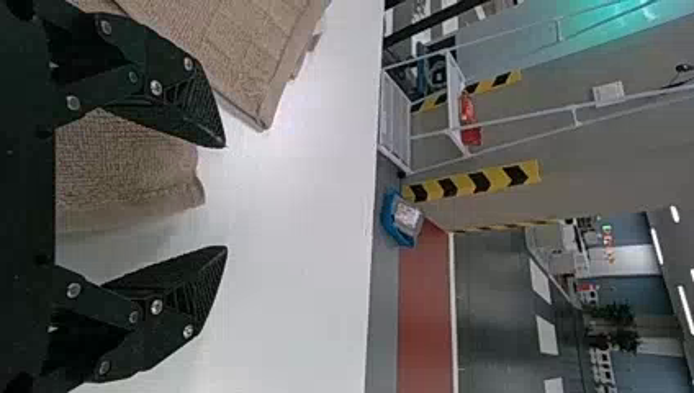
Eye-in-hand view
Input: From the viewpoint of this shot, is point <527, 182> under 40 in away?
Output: No.
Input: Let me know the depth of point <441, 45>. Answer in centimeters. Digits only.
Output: 257.5
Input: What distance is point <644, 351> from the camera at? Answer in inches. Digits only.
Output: 453.2
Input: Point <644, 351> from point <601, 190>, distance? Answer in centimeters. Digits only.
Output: 1357.5
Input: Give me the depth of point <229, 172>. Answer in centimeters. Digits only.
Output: 24.9
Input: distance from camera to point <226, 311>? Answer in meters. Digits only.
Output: 0.229
